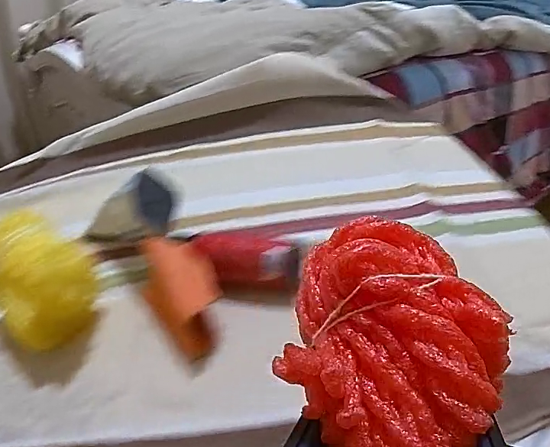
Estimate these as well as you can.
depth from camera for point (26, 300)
7.3 inches
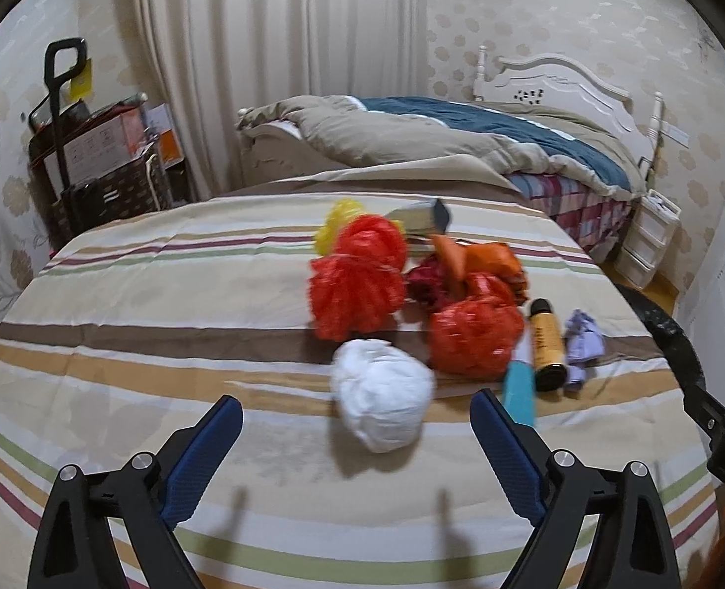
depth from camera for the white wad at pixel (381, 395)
5.0 inches
